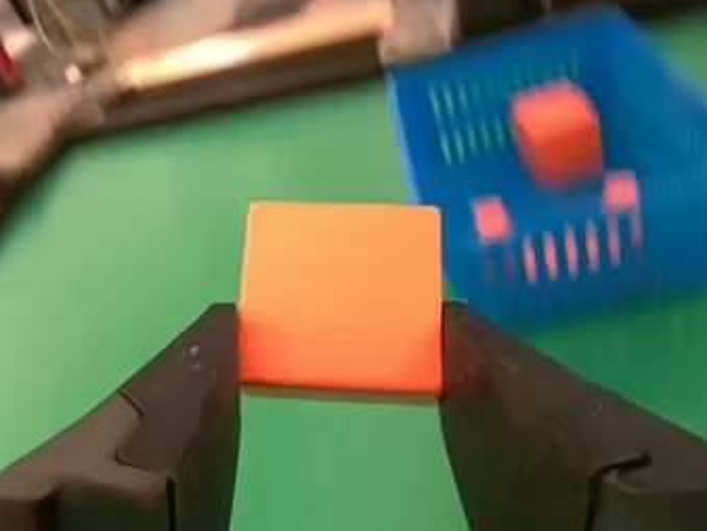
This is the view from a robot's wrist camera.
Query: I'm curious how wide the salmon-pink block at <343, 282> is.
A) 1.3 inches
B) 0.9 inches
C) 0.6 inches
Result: A) 1.3 inches
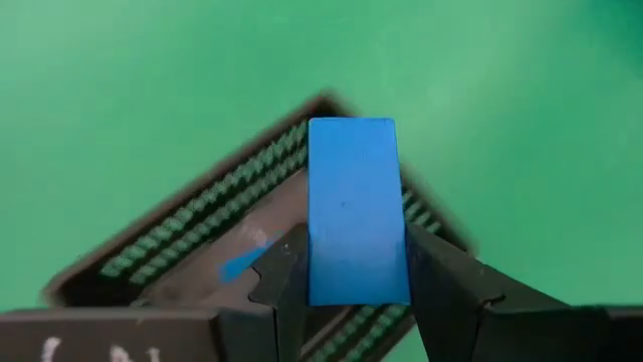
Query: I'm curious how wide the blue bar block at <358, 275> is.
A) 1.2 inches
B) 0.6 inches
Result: A) 1.2 inches
